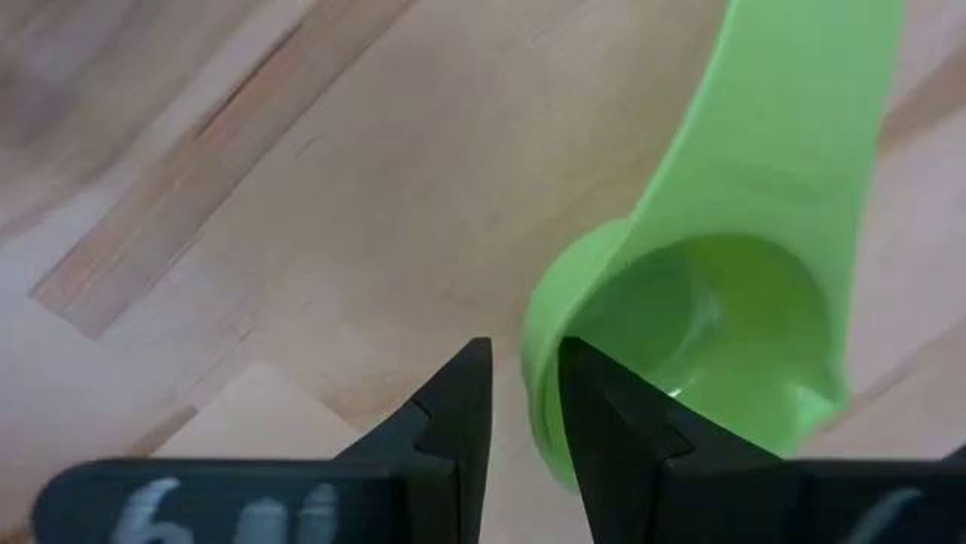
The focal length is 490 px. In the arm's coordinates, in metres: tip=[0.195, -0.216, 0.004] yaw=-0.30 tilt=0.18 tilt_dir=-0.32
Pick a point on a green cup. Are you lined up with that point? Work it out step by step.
Green cup: at (710, 302)
Spot straight below the gripper: (513, 325)
Gap right in the picture ~ 0.049 m
Gap up in the picture ~ 0.006 m
Picture right, in the arm's axes = (cos(yaw), sin(yaw)) = (cos(-0.30), sin(-0.30)) = (0.955, -0.296)
Picture up, in the arm's axes = (-sin(yaw), cos(yaw)) = (0.296, 0.955)
Move = gap right * picture right + gap up * picture up = 0.049 * (0.955, -0.296) + 0.006 * (0.296, 0.955) = (0.049, -0.009) m
Target = tip + move = (0.195, -0.216) + (0.049, -0.009) = (0.244, -0.225) m
Length of the move = sqrt(0.049**2 + (-0.009)**2) = 0.050 m
Lined up (within 0.02 m)? 0.050 >= 0.02, so no
